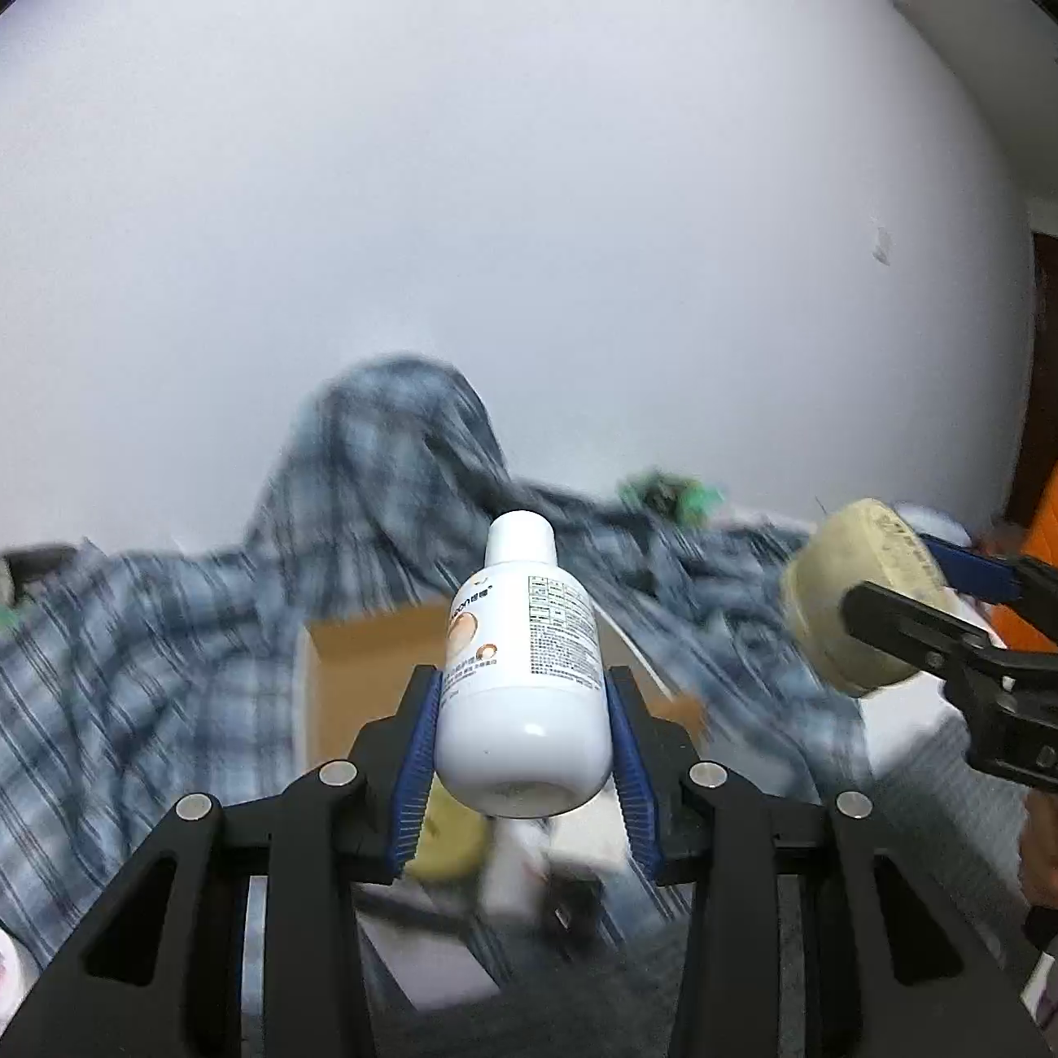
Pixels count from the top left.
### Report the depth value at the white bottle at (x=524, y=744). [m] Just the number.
0.089

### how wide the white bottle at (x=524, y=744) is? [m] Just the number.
0.035

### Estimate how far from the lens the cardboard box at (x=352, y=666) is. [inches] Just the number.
15.8

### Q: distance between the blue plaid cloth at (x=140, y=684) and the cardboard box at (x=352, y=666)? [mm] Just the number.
190

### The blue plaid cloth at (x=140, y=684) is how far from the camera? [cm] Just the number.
30.6

